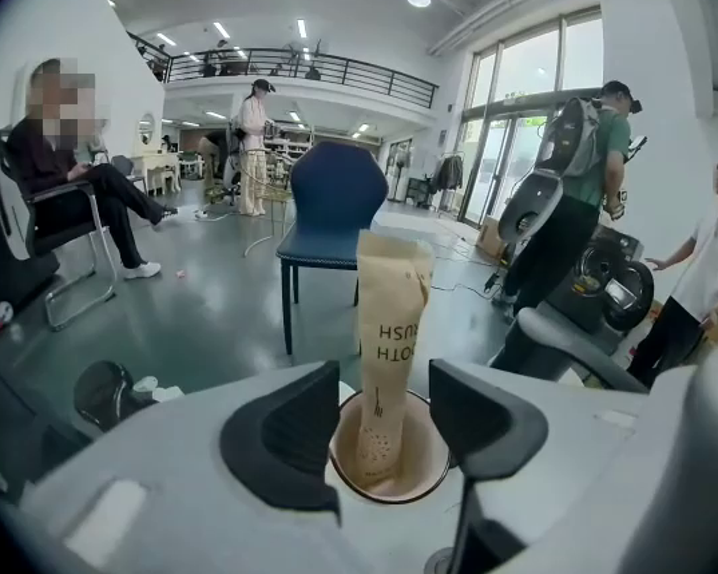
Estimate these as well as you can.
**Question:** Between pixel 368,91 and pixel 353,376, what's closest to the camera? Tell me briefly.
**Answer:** Closer: pixel 353,376

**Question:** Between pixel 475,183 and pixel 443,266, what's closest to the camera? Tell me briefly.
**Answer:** Closer: pixel 443,266

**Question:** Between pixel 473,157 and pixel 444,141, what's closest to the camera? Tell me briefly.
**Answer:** Closer: pixel 473,157

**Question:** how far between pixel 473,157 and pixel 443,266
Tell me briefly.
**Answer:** Roughly 3.56m in a straight line.

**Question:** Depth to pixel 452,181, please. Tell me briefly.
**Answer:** 3.74m.

